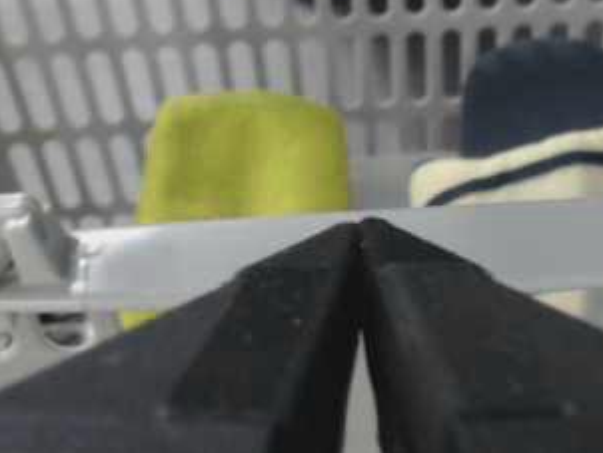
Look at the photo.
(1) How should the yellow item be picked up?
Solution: Pinch a loose part of it gently and lift it clear of the pale bar so it doesn't snag.
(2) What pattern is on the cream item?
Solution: A dark navy stripe
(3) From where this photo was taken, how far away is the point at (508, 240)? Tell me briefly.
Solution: That's 20.4 cm.
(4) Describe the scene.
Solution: A dark gripper reaches in from the bottom of the view, in front of a pale horizontal bar or rim. Behind the bar are a yellow fabric-like item on the left and cream and navy ones on the right. A light grey surface with rows of slots fills the background.
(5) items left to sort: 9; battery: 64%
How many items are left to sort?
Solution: There are 9 items left to sort.
